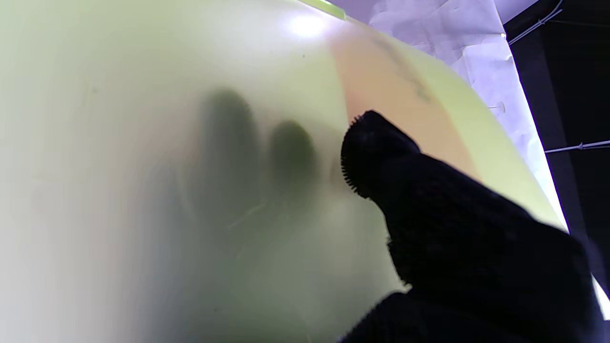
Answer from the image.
The depth of pixel (x=566, y=140) is 6.0 ft.
Measured from the camera, pixel (x=581, y=196) is 5.7 ft away.
From pixel (x=600, y=87) to pixel (x=582, y=47) it is 1.2 ft.
